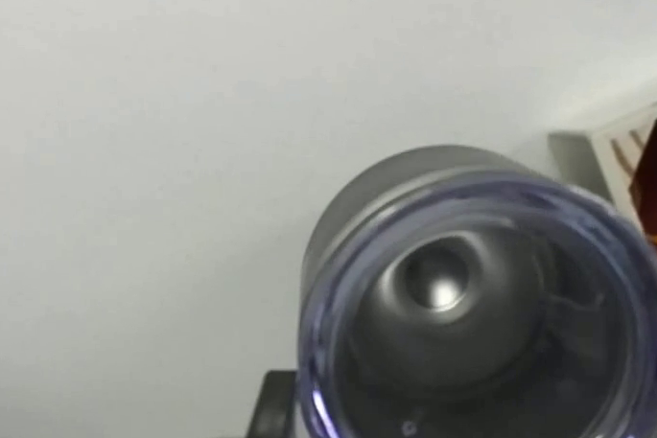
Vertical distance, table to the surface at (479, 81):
0.0 centimetres
